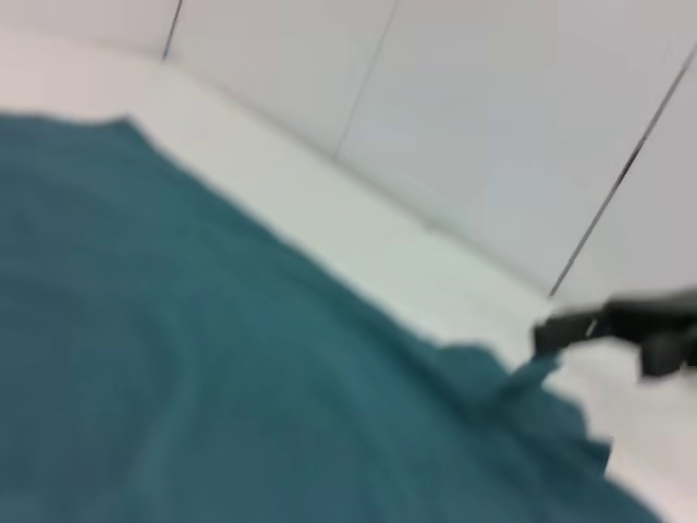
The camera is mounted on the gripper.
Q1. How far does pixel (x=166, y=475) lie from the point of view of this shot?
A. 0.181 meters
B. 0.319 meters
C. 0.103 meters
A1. B

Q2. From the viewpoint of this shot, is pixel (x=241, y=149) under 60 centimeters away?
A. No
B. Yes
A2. A

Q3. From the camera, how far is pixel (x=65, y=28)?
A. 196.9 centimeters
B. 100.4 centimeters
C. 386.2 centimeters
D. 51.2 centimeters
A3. B

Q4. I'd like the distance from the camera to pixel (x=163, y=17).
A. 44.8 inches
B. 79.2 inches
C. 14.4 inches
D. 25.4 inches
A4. A

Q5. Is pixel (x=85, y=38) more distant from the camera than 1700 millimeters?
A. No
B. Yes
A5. A

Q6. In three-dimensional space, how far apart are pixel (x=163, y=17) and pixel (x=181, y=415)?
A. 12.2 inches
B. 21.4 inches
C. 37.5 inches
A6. C

